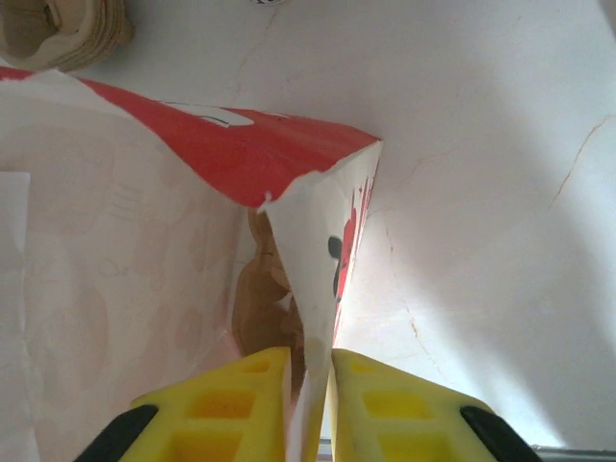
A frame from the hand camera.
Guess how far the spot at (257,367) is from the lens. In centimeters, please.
I'd say 8.0 cm.
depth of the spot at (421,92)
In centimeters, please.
It's roughly 28.8 cm from the lens.
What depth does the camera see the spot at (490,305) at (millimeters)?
Its depth is about 312 mm.
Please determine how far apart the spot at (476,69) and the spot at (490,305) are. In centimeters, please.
Around 18.6 cm.
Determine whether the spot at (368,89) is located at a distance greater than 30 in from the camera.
no
